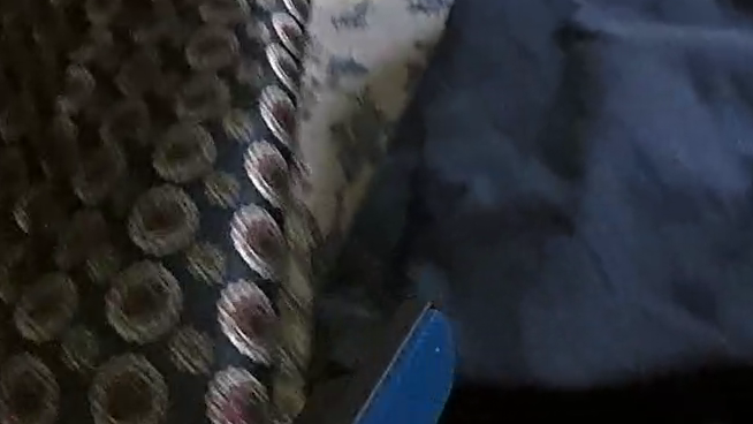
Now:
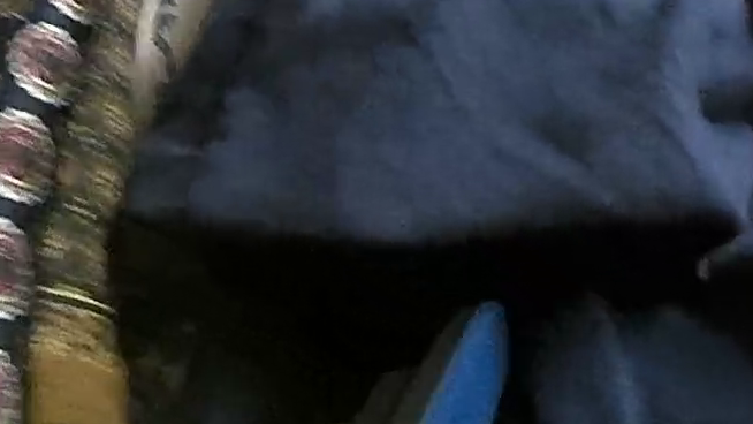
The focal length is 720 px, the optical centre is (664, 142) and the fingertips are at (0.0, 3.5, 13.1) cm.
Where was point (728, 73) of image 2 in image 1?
out of view
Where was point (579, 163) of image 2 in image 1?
[707, 321]
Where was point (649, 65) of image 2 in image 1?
[750, 241]
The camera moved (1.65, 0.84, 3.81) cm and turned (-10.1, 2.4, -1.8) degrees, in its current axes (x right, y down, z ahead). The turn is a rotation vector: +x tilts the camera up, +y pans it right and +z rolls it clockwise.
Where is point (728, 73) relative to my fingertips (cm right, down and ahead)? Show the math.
Same point in image 1: out of view, so can't triangulate
Depth by eye ≈ 14.6 cm
Right of the camera = (x − centre x) × depth ÷ focal length = (728 − 664) × 14.6 ÷ 720 = 1.3 cm
Down from the camera = (y − centre y) × depth ÷ focal length = (73 − 142) × 14.6 ÷ 720 = -1.4 cm
Offset = (right, down, depth) − fingertips = (1.3, -1.4, 14.6) − (0.0, 3.5, 13.1) = (1.3, -4.9, 1.5) cm
Between the fingers? no
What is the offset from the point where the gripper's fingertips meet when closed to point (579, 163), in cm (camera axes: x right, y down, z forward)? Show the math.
Same point in image 1: (707, 321)
Lens distortion: small
Corrected for the turn = (707, 321) rotated by (10.1, -2.4, 1.8) degrees = (672, 191)
Disparity in x = 672 − 579 = 93 px
Pixels from centre = 672 − 664 = 8 px
Depth = (focal length × move right − pixels from centre × move ahead) ÷ disparity = (720 × 1.65 − 8 × 3.81) ÷ 93 = (1188 − 30.48) ÷ 93 = 1157.52 ÷ 93 = 12.4 cm
Right of the camera = (x − centre x) × depth ÷ focal length = (579 − 664) × 12.4 ÷ 720 = -1.5 cm
Down from the camera = (y − centre y) × depth ÷ focal length = (163 − 142) × 12.4 ÷ 720 = 0.4 cm
Offset = (right, down, depth) − fingertips = (-1.5, 0.4, 12.4) − (0.0, 3.5, 13.1) = (-1.5, -3.1, -0.7) cm
Between the fingers? no
